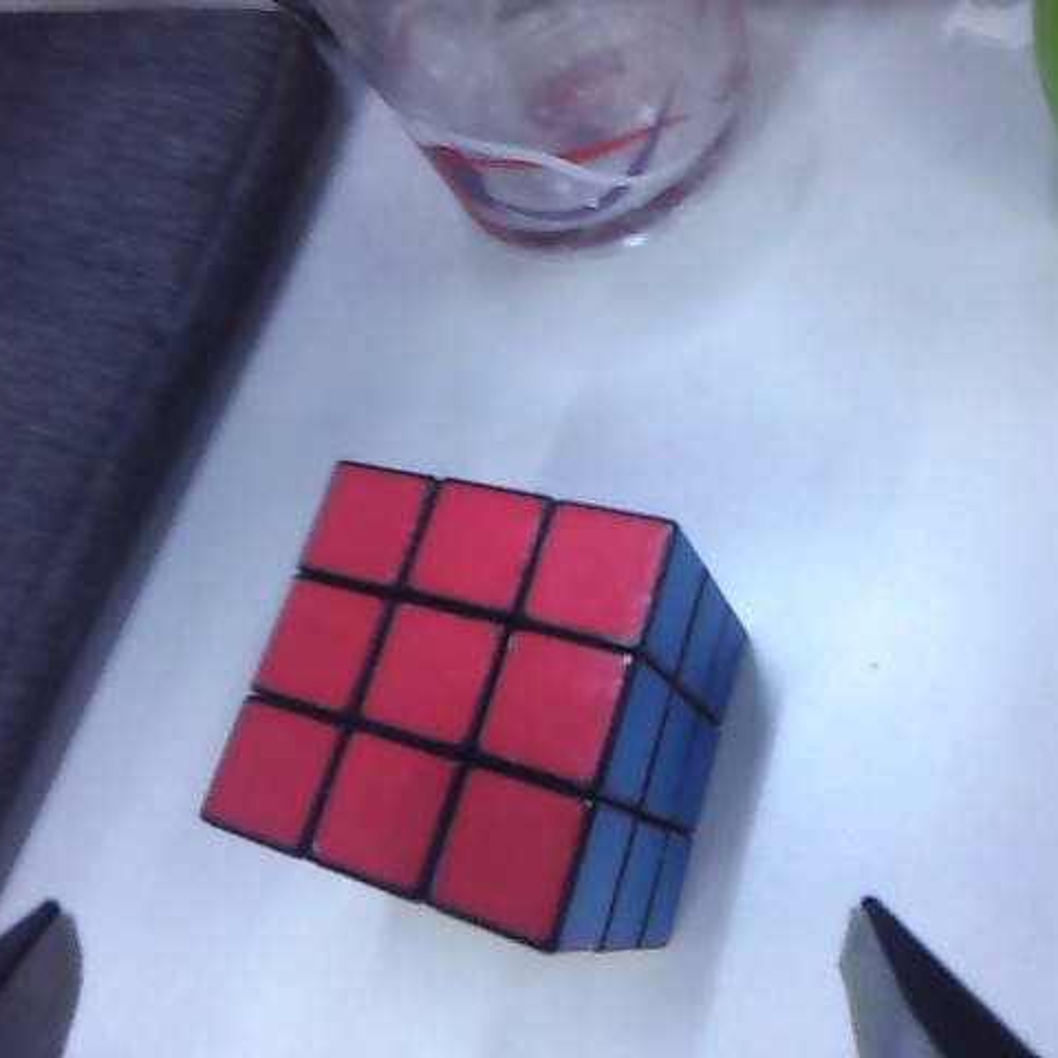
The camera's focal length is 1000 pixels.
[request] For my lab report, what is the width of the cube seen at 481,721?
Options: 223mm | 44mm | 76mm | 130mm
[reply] 76mm
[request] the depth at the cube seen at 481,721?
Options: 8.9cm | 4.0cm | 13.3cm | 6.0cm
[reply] 13.3cm
